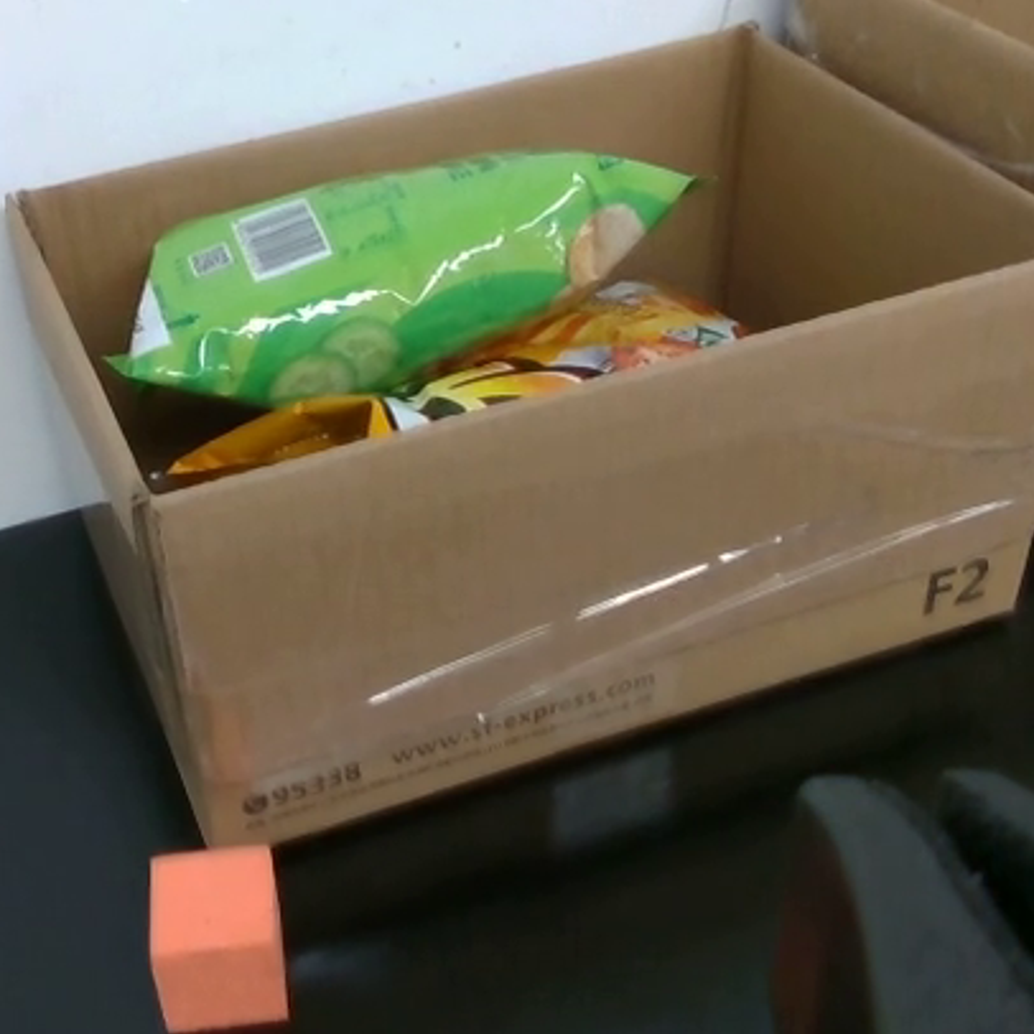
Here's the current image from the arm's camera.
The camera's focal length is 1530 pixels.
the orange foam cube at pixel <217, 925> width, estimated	0.038 meters
